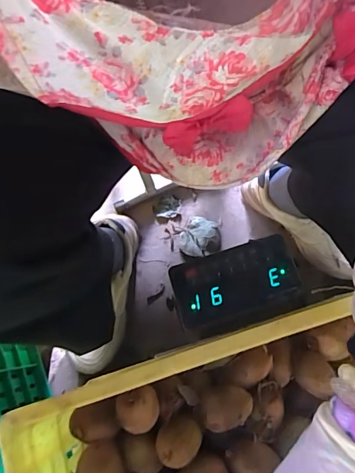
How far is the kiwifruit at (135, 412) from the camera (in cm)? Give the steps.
Endpoints: (138, 388), (138, 434)
Real span ≈ 4.7 cm
Span in the image = 434 - 388 = 46 px
Focal length ≈ 400 px
Distance from the camera = focal length * real span / span in the image = 400 * 4.7 / 46 = 40.9 cm
